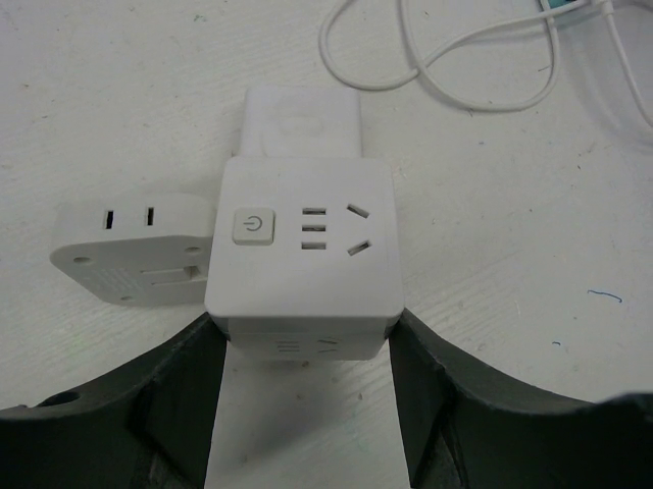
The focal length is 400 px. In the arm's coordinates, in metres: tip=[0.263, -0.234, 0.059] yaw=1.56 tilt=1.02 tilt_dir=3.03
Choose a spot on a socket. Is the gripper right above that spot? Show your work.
Socket: pixel (301, 251)
Where the gripper would land: (311, 313)
Error right in the image ≈ -0.007 m
Error up in the image ≈ 0.019 m
Image right, in the arm's axes = (cos(yaw), sin(yaw)) = (cos(1.56), sin(1.56)) = (0.011, 1.000)
Image up, in the arm's axes = (-sin(yaw), cos(yaw)) = (-1.000, 0.011)
Move = error right * image right + error up * image up = -0.007 * (0.011, 1.000) + 0.019 * (-1.000, 0.011) = (-0.019, -0.007) m
Target = tip + move = (0.263, -0.234) + (-0.019, -0.007) = (0.244, -0.241) m
Distance to move = sqrt((-0.019)^2 + (-0.007)^2) = 0.02025 m
Lined up (within 0.02 m)? 0.02025 >= 0.02, so no
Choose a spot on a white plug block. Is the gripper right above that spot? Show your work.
White plug block: pixel (303, 120)
Where the gripper would land: (311, 313)
Error right in the image ≈ -0.003 m
Error up in the image ≈ 0.083 m
Image right, in the arm's axes = (cos(yaw), sin(yaw)) = (cos(1.56), sin(1.56)) = (0.011, 1.000)
Image up, in the arm's axes = (-sin(yaw), cos(yaw)) = (-1.000, 0.011)
Move = error right * image right + error up * image up = -0.003 * (0.011, 1.000) + 0.083 * (-1.000, 0.011) = (-0.083, -0.002) m
Target = tip + move = (0.263, -0.234) + (-0.083, -0.002) = (0.180, -0.236) m
Distance to move = sqrt((-0.083)^2 + (-0.002)^2) = 0.083 m
Lined up (within 0.02 m)? 0.083 >= 0.02, so no
